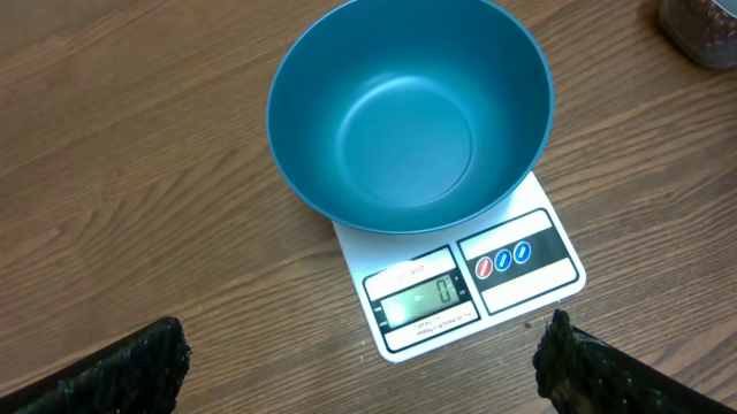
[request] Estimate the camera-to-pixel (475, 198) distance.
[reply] It's roughly 24.3 centimeters from the lens.
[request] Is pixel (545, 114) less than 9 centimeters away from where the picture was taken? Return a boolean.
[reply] false
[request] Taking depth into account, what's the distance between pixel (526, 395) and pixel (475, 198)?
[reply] About 13.8 centimeters apart.
